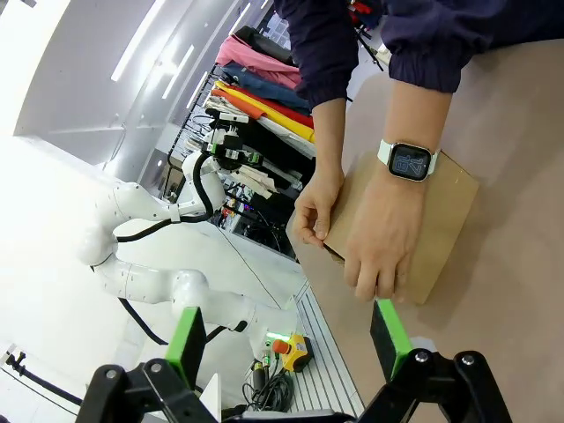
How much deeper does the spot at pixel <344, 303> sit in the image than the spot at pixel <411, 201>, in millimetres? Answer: 225 millimeters
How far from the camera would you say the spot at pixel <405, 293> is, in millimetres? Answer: 378 millimeters
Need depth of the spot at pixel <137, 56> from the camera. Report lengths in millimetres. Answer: 2983 millimeters
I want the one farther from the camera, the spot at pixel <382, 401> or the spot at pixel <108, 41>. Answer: the spot at pixel <108, 41>
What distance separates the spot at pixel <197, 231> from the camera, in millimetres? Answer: 1911 millimeters
